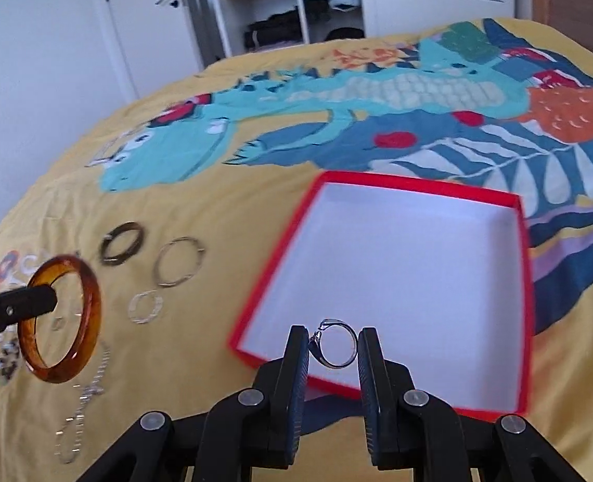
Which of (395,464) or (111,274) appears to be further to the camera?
(111,274)

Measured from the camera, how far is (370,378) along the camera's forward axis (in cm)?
8.5

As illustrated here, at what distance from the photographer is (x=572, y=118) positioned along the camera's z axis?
332 millimetres

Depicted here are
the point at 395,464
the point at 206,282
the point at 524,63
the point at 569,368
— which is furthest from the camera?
the point at 524,63

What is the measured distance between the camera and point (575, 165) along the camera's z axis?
0.29 meters

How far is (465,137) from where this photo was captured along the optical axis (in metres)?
0.40

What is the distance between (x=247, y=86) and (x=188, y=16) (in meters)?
1.25

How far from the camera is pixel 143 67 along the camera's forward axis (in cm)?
185.9

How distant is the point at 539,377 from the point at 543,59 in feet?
2.31

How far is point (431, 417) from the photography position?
0.06m

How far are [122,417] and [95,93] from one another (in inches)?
93.82

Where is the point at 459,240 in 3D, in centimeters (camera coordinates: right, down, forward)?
(15.1, -0.2, 27.2)

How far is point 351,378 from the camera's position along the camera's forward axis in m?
0.21

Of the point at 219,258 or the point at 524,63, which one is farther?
the point at 524,63

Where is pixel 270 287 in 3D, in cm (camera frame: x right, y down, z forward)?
(-2.3, 4.2, 28.8)

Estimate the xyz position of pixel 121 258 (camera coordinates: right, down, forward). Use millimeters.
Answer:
(-229, 21, 376)

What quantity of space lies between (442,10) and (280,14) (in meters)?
0.79

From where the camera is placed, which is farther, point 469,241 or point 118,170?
point 118,170

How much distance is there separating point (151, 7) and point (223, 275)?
6.723ft

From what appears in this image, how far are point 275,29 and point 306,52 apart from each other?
63.5cm

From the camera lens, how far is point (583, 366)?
149 millimetres

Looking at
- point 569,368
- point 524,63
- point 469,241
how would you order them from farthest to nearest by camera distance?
point 524,63 > point 469,241 > point 569,368

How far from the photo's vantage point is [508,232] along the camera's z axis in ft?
0.85
